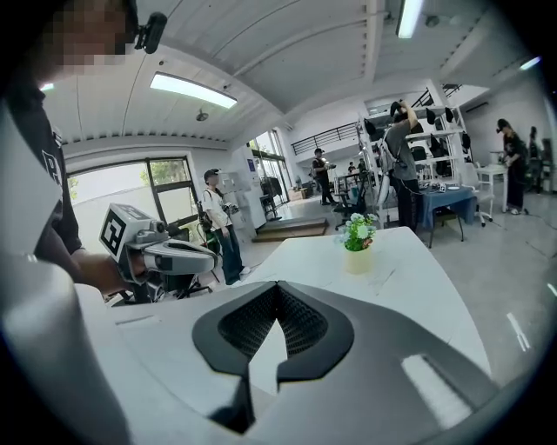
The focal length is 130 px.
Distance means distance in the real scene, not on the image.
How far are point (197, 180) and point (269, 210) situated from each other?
236.3 centimetres

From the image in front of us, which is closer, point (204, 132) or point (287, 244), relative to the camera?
point (287, 244)

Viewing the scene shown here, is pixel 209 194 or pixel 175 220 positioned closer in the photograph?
pixel 209 194

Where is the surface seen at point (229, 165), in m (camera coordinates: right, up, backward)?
(-1.444, 1.488, -3.502)

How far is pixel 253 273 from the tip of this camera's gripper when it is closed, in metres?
0.511

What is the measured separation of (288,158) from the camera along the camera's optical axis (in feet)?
17.369

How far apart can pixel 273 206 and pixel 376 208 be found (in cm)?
294.6

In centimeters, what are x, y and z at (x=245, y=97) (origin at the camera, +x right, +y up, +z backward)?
(-60.4, 214.4, -183.4)

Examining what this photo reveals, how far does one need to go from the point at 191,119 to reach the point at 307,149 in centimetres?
498.6

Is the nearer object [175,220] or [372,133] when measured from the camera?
[372,133]

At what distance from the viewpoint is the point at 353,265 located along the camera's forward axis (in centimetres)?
38.1

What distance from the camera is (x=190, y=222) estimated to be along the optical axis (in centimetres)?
266.6

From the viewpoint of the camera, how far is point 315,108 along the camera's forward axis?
7.641 ft

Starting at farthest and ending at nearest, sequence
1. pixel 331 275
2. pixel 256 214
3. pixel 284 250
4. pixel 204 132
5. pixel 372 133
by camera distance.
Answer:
pixel 256 214
pixel 204 132
pixel 372 133
pixel 284 250
pixel 331 275

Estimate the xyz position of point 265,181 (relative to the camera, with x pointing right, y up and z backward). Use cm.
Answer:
(-46.7, 122.7, -436.0)

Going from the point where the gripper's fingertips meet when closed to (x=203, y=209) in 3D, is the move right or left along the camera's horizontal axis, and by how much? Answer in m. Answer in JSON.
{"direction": "left", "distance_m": 0.993}

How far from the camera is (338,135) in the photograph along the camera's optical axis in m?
5.469

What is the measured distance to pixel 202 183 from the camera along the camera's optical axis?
274.9 centimetres

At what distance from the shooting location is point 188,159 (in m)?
2.603

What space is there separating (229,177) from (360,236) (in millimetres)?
3110

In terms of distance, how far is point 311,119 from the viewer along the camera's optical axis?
17.789 feet

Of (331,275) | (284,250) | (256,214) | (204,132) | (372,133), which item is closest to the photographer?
(331,275)

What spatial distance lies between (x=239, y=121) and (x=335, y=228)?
3.169 meters

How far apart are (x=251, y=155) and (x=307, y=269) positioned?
187.51 inches

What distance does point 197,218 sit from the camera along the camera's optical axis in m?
2.819

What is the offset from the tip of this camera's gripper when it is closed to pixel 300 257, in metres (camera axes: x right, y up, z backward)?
(0.105, -0.137, -0.489)

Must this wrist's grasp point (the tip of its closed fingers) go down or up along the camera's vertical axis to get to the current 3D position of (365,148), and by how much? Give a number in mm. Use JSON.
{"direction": "up", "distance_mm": 1354}
